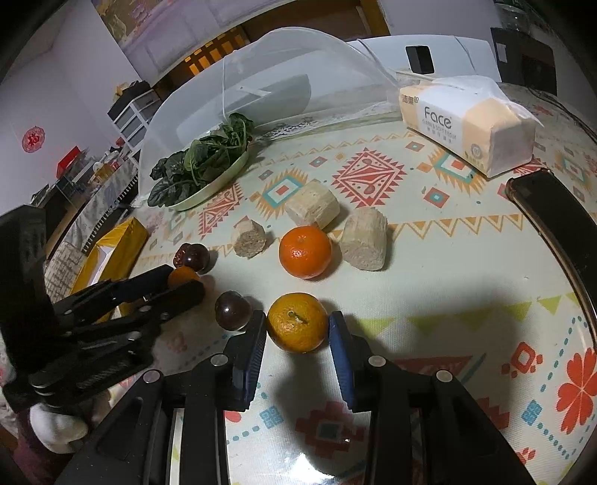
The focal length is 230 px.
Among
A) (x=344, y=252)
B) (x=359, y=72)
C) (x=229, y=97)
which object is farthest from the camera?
(x=229, y=97)

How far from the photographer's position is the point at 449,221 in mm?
137

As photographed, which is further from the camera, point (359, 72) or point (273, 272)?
point (359, 72)

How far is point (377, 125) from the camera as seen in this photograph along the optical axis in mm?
260

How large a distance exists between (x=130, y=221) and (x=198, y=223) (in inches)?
6.04

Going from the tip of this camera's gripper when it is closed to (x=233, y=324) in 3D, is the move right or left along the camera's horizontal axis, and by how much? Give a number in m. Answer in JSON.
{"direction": "left", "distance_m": 0.041}

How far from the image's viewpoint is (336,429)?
92 mm

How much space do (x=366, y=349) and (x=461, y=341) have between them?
5.9 cm

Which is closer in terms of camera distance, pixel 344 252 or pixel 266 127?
pixel 344 252

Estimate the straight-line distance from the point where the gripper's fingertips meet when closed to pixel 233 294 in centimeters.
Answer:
4.8

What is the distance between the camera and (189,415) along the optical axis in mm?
49

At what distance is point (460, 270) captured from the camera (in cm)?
11.4

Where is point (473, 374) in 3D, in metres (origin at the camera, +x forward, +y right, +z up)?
(0.078, 0.091, -0.059)

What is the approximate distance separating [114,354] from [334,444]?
11.7cm

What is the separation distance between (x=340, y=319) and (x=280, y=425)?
71mm

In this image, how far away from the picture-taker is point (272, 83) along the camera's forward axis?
1.004ft

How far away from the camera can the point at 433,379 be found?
0.06 metres

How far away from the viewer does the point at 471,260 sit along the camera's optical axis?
114mm

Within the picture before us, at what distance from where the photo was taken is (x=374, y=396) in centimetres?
6.4

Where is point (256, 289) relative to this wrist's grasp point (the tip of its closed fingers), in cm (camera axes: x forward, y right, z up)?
(4.2, -3.0, 1.2)

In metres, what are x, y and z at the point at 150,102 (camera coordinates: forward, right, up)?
(1.067, -0.987, 1.062)

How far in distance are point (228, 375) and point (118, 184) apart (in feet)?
5.84

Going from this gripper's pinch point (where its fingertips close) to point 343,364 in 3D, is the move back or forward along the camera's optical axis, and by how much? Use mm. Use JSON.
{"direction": "back", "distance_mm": 47}

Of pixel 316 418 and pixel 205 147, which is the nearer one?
pixel 316 418

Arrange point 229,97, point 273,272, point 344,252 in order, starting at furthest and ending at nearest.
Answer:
point 229,97, point 273,272, point 344,252

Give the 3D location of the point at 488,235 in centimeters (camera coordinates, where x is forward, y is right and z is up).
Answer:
(11.6, 13.4, 1.5)

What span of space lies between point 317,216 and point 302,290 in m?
0.05
